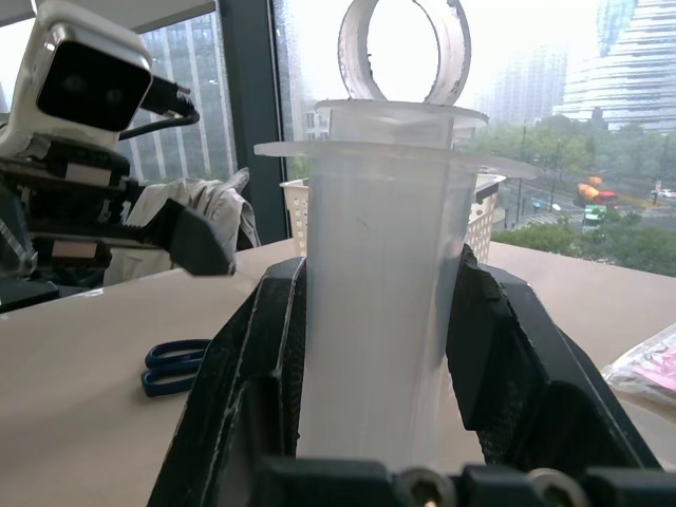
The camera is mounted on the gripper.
Which lies at a shorter distance from the camera: the surface at (388, 445) or the surface at (204, 381)? Tell me briefly. the surface at (204, 381)
distance from camera to the surface at (398, 404)? Answer in a sentence. It's about 94 mm away.
Is the surface at (294, 435) or the surface at (53, 247) the nearer one? Answer in a sentence. The nearer one is the surface at (294, 435).
If you stretched a string from the surface at (388, 445) straight to the surface at (37, 61), how long would it be? Tell me briefly. About 198 mm.
Could you estimate how far the surface at (37, 61) is from the camera? Tell me briefly. 171 mm or so.
Distance between the surface at (463, 32) and the surface at (294, 435) please
Tell me briefly. Just about 81 mm.
please estimate depth for the surface at (463, 32)
Tell me briefly. Close to 81 mm.
